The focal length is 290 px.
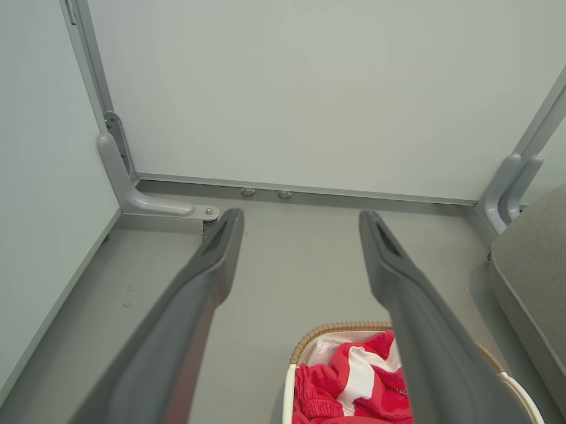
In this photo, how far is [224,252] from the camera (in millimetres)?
94

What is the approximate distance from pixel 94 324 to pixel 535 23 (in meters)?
1.063

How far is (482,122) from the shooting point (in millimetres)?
670

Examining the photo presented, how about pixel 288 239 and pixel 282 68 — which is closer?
pixel 282 68

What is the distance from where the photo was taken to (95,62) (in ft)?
1.993

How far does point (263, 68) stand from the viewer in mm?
614

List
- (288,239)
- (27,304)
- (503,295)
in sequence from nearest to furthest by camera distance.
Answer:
(27,304), (503,295), (288,239)

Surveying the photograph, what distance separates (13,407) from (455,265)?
96.0 cm

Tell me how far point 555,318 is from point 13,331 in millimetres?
839

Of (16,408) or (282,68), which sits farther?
(282,68)

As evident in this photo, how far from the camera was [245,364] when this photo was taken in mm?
513

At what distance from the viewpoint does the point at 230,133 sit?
2.323ft

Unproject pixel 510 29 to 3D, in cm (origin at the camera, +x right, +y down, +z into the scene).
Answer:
(46.0, -37.0, 54.6)

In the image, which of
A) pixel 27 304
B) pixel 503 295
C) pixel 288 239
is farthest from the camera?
pixel 288 239

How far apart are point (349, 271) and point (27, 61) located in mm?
696

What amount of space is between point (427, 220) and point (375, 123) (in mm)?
374

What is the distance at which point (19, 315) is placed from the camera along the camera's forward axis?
0.400 metres

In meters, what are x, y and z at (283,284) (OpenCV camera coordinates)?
(0.003, 0.166, 0.655)

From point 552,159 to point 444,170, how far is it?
0.972ft

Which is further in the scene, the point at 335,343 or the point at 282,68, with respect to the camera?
the point at 282,68

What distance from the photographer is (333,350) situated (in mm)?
417

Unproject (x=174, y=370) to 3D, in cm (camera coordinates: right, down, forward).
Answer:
(-2.4, 3.5, 6.1)

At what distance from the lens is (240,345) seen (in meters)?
0.540
